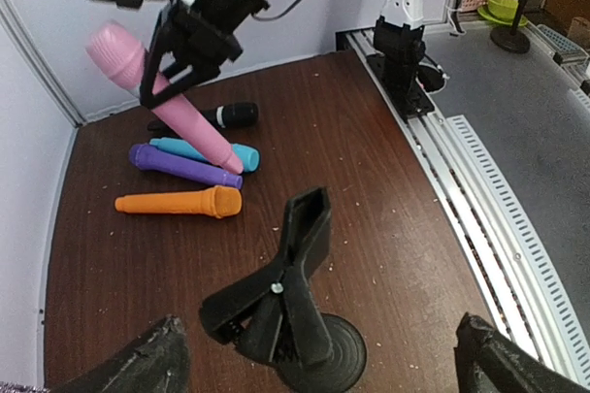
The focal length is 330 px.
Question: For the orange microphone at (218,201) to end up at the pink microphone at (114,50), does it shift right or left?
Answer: left

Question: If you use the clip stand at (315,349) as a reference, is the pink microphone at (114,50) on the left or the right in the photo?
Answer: left

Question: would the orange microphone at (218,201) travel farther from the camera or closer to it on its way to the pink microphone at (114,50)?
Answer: closer

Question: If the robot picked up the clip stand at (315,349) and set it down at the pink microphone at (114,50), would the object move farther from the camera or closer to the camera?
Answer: farther

